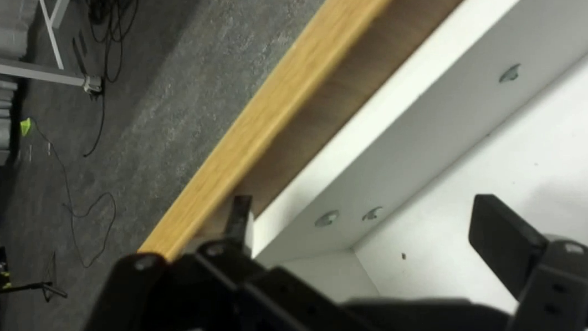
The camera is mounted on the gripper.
(1) How far into the scene is the point at (351, 296), counting from the camera in mm? A rough figure will do.
Solution: It's roughly 222 millimetres from the lens.
(2) How far into the scene is the point at (531, 10), counting from the camera in mm? A rough figure will do.
Solution: It's roughly 125 millimetres from the lens.
(3) How far into the scene is the point at (39, 270), counting from the camera in mm? A rough figure will do.
Solution: It's roughly 2692 millimetres from the lens.
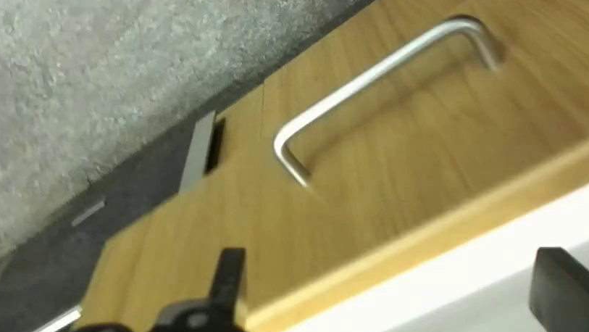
(4) How far into the scene is the point at (398, 303), counting from the camera in mm? A rough figure will do.
Solution: It's roughly 384 millimetres from the lens.
(5) How far into the scene is the point at (60, 238), counting from the camera in mm? A rough figure will do.
Solution: It's roughly 917 millimetres from the lens.
(6) How far into the scene is the point at (117, 134), counting from the camera in mm? A rough figure will do.
Solution: It's roughly 1087 millimetres from the lens.
